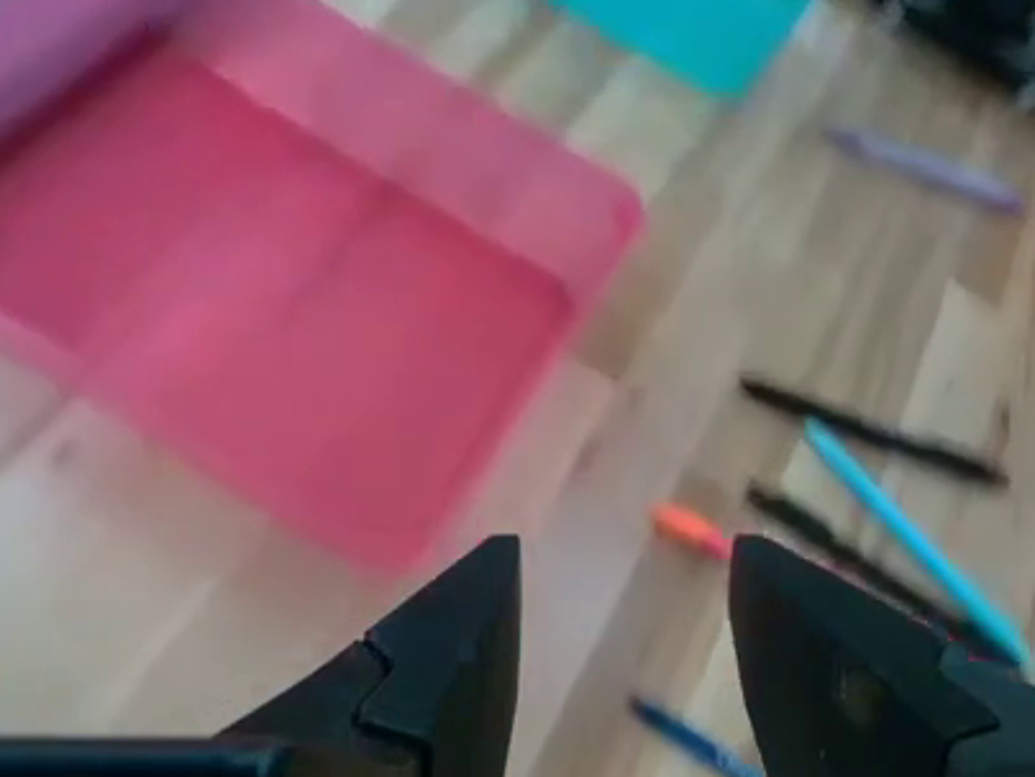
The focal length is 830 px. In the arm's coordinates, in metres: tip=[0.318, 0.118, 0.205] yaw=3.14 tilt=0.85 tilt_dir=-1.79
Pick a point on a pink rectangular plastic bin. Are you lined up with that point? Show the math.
Pink rectangular plastic bin: pixel (226, 298)
Going straight down, the gripper lands at: (452, 759)
Offset right in the picture ≈ -0.108 m
Offset up in the picture ≈ 0.181 m
Picture right, in the arm's axes = (cos(yaw), sin(yaw)) = (cos(3.14), sin(3.14)) = (-1.000, 0.002)
Picture up, in the arm's axes = (-sin(yaw), cos(yaw)) = (-0.002, -1.000)
Move = offset right × picture right + offset up × picture up = -0.108 × (-1.000, 0.002) + 0.181 × (-0.002, -1.000) = (0.108, -0.181) m
Target = tip + move = (0.318, 0.118) + (0.108, -0.181) = (0.426, -0.063) m
Length of the move = √(0.108² + (-0.181)²) = 0.211 m
Lined up (within 0.02 m)? 0.211 ≥ 0.02, so no
